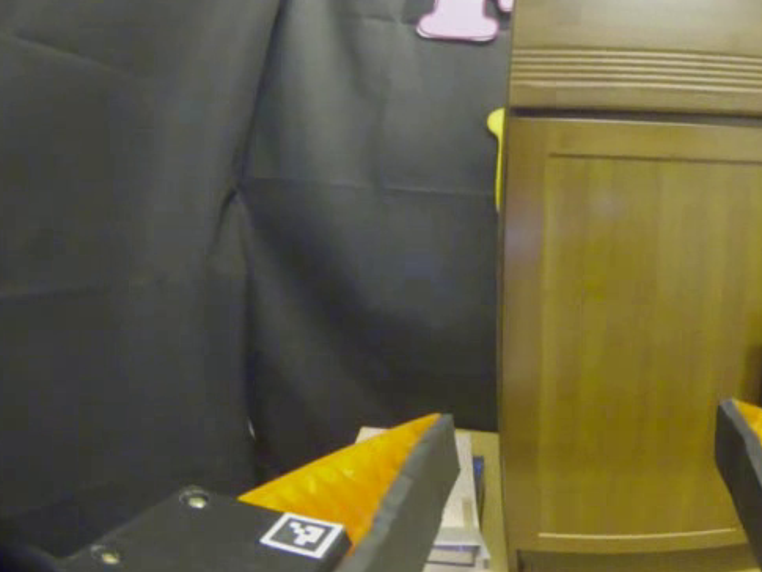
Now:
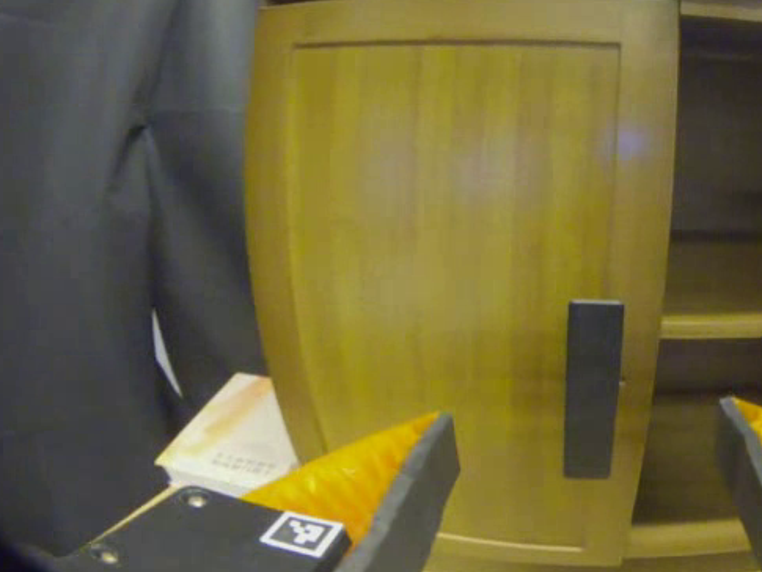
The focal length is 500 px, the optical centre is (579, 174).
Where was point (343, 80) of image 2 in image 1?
[597, 185]
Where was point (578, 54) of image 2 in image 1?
out of view
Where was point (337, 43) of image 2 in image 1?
[590, 155]
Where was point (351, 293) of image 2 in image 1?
[595, 345]
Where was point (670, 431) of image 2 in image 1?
hidden
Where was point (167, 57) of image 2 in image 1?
[258, 123]
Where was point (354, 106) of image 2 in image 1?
[608, 205]
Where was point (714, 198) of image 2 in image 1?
out of view
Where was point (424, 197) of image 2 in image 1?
[664, 271]
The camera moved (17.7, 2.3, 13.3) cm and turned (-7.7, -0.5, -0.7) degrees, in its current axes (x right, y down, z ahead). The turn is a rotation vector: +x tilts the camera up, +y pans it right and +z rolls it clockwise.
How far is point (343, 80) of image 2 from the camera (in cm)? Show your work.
In image 1: (597, 185)
Lens distortion: too large to triangulate
Depth ≈ 30.3 cm
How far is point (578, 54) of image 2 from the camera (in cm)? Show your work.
In image 1: out of view, so can't triangulate
Depth ≈ 29.6 cm
